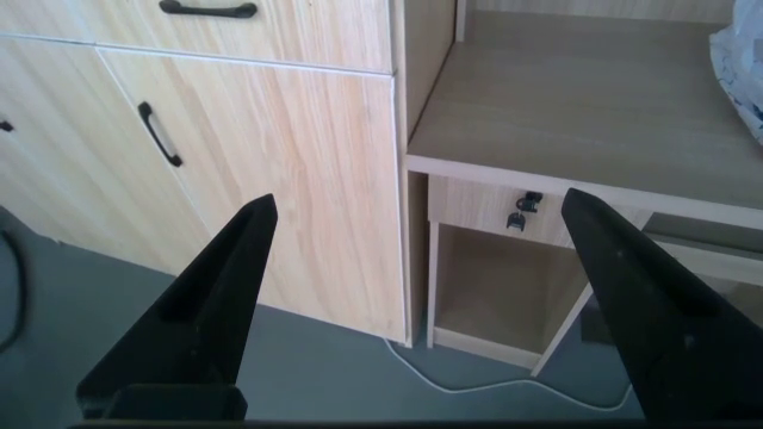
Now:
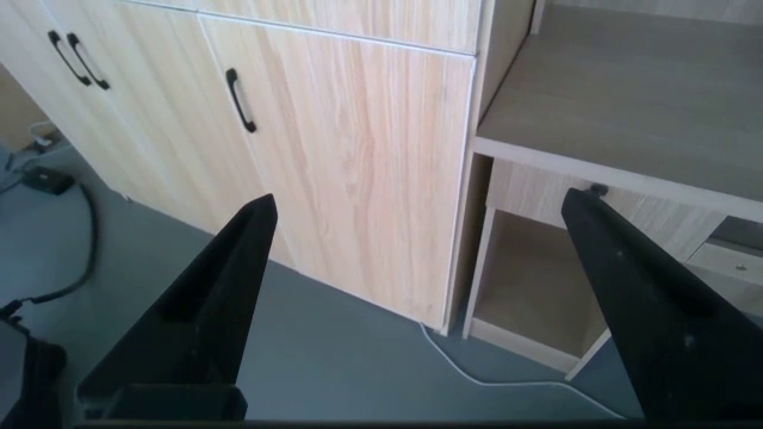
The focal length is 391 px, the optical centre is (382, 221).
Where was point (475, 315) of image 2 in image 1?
[436, 324]
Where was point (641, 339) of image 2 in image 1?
on the gripper
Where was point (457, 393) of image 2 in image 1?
[427, 406]
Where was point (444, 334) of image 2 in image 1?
[408, 346]
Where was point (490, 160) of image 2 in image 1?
[425, 176]
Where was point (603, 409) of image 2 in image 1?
[570, 400]
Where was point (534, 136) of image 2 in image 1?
[465, 149]
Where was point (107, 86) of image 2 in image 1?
[10, 127]
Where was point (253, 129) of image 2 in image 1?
[178, 163]
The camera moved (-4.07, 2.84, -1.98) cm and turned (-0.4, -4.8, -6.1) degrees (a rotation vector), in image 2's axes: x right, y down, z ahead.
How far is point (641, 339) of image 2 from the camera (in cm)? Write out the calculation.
Match in image 1: it moves with the camera, so can't triangulate
Depth ≈ 9.2 cm
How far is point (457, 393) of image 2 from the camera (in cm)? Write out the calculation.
Match in image 1: (427, 406)
Lens distortion: small
With the camera's turn undone = (427, 406) rotated by (0.4, 4.8, 6.1) degrees = (440, 410)
Parallax in x = 440 − 457 = -17 px
Pixels from centre = 440 − 382 = 58 px
Depth = (focal length × move right − pixels from centre × move ahead) ÷ parallax = (391 × (-4.07) − 58 × (-1.98)) ÷ (-17) = (-1591.37 − (-114.84)) ÷ (-17) = -1476.53 ÷ (-17) = 86.9 cm
